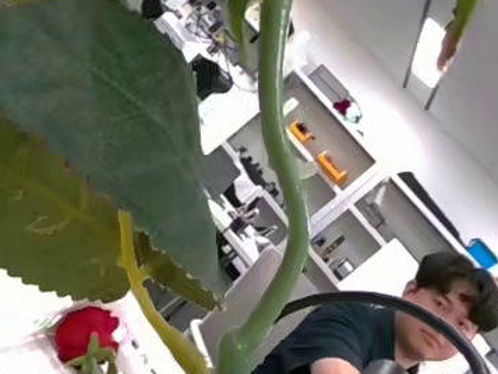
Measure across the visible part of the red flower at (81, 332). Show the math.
Real size ~ 8.5 cm
Edges: (55, 339), (117, 324)
Apparent size = sqrt((117 - 55)**2 + (339 - 324)**2) = 64 px
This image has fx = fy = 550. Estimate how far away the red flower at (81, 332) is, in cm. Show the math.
Distance from the camera = focal length * real size / apparent size = 550 * 8.5 / 64 = 73.0 cm
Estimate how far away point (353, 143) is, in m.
5.958
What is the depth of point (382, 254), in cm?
300.5
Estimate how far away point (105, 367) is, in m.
0.752
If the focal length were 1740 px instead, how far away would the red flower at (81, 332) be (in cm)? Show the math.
Distance from the camera = focal length * real size / apparent size = 1740 * 8.5 / 64 = 231.1 cm
